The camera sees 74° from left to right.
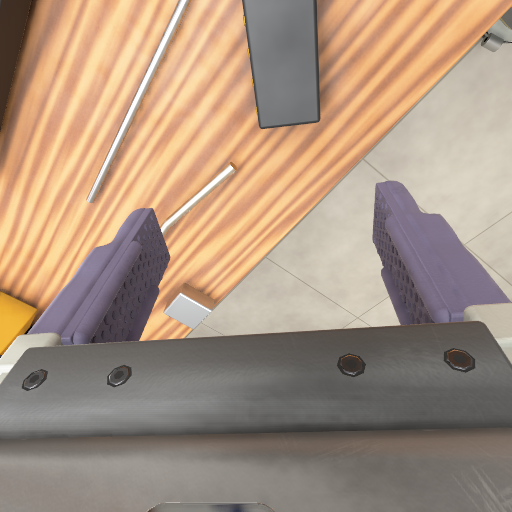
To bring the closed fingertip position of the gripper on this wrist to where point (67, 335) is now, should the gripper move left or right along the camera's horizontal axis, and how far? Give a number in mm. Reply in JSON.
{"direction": "left", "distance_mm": 54}

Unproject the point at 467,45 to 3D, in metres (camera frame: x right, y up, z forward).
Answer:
(0.158, 0.157, 0.255)

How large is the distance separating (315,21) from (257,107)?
69 millimetres

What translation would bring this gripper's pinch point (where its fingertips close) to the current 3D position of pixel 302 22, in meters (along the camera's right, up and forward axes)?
(0.028, 0.145, 0.081)

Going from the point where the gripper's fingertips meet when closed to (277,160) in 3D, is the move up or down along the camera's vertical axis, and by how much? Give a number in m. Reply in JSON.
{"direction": "up", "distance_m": 0.076}

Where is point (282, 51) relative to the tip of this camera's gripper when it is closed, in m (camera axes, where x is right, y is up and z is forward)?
(0.015, 0.132, 0.092)

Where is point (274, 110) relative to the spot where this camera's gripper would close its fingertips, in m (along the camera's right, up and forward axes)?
(0.011, 0.100, 0.117)

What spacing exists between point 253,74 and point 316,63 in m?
0.047

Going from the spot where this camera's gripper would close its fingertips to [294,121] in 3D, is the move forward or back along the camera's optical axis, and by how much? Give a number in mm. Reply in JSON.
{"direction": "forward", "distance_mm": 120}

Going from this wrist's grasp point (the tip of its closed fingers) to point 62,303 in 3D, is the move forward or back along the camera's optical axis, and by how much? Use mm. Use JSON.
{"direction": "back", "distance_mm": 51}

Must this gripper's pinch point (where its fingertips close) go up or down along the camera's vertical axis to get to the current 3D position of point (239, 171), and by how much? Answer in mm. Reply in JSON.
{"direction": "up", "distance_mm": 68}

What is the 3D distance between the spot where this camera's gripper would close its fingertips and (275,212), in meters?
0.206

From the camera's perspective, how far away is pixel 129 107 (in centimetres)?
30.0

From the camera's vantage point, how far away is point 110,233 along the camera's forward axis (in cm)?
39.4

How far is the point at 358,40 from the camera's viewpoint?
0.260 metres

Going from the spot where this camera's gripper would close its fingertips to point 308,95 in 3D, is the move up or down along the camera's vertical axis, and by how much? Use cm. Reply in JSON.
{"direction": "up", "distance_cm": 10.8}

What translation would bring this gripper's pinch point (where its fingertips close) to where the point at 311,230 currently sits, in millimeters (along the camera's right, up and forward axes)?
(196, 77, 1074)

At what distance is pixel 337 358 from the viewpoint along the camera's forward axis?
6.1 centimetres

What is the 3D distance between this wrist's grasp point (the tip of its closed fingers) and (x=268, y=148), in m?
0.184

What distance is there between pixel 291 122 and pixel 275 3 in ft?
0.257
